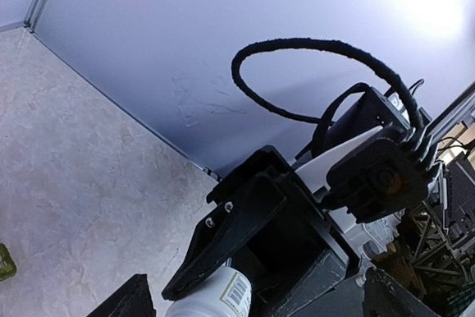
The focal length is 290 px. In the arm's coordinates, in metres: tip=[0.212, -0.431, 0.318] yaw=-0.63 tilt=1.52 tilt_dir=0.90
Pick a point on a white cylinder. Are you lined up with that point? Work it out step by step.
White cylinder: at (210, 315)
Spot straight below the gripper: (225, 309)
Gap right in the image ~ -0.006 m
Gap up in the image ~ -0.005 m
Image right, in the arm's axes = (cos(yaw), sin(yaw)) = (cos(-0.63), sin(-0.63)) = (0.808, -0.589)
Image up, in the arm's axes = (-sin(yaw), cos(yaw)) = (0.589, 0.808)
Move = gap right * image right + gap up * image up = -0.006 * (0.808, -0.589) + (-0.005) * (0.589, 0.808) = (-0.008, -0.001) m
Target = tip + move = (0.212, -0.431) + (-0.008, -0.001) = (0.204, -0.432) m
Distance to move = sqrt((-0.008)**2 + (-0.001)**2) = 0.008 m
Lined up (within 0.02 m)? 0.008 < 0.02, so yes
